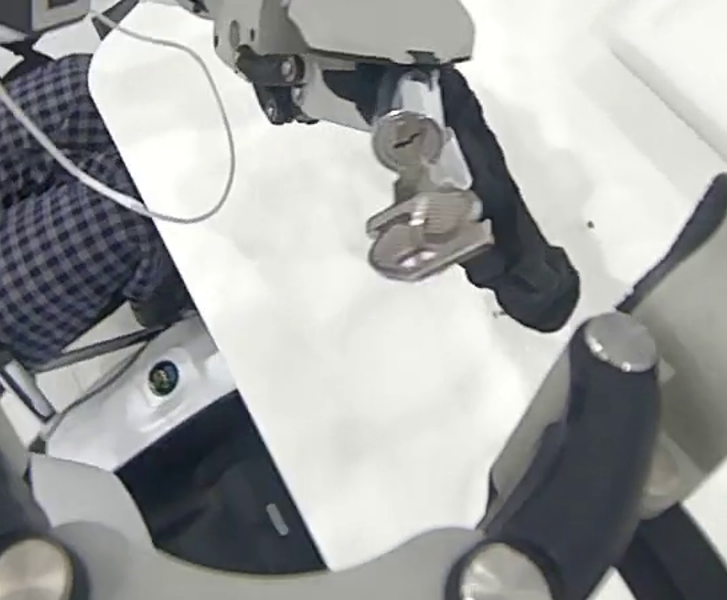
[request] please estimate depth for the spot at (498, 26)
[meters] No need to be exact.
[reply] About 0.47 meters.
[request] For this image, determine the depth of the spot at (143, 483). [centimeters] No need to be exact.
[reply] About 90 centimeters.
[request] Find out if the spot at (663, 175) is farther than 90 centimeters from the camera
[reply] No.
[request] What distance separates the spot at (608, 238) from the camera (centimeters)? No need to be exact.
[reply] About 44 centimeters.
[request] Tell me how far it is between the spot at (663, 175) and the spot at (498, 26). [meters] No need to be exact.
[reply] About 0.16 meters.
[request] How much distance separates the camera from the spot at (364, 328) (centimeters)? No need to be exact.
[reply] About 50 centimeters.
